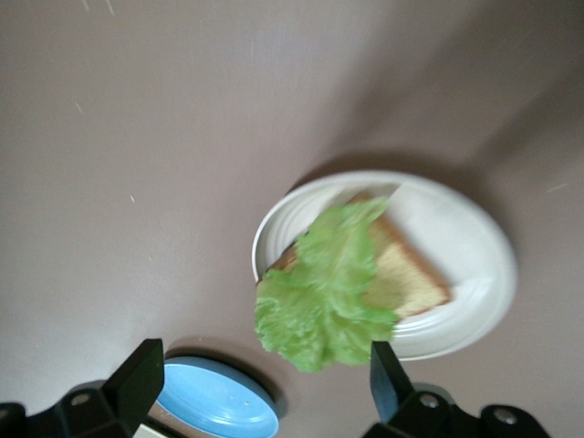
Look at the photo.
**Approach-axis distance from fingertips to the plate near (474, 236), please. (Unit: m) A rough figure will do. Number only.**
0.09

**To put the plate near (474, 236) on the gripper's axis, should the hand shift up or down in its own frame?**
up

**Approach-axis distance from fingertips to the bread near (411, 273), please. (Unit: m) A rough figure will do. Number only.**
0.10

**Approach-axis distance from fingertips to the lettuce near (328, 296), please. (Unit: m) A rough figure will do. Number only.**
0.11

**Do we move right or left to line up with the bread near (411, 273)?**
right

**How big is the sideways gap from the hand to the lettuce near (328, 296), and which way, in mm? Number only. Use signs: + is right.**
39

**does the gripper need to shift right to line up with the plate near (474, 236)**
Yes.

